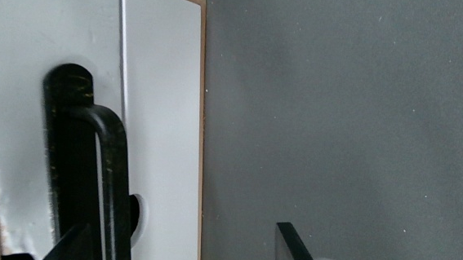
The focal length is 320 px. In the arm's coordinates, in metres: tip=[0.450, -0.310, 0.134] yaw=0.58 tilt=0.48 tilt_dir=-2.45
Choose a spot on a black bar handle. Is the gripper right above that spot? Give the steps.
Black bar handle: at (91, 196)
Going straight down, the gripper lands at: (265, 171)
Error right in the image: about -0.054 m
Error up in the image: about 0.021 m (measured in the arm's xy plane; from this camera angle, the point appears below the landing spot)
Image right, in the arm's axes = (cos(yaw), sin(yaw)) = (cos(0.58), sin(0.58)) = (0.836, 0.548)
Image up, in the arm's axes = (-sin(yaw), cos(yaw)) = (-0.548, 0.836)
Move = error right * image right + error up * image up = -0.054 * (0.836, 0.548) + 0.021 * (-0.548, 0.836) = (-0.057, -0.012) m
Goal = tip + move = (0.450, -0.310) + (-0.057, -0.012) = (0.393, -0.322) m
Length of the move = sqrt((-0.057)^2 + (-0.012)^2) = 0.058 m
Lined up (within 0.02 m)? 0.058 >= 0.02, so no
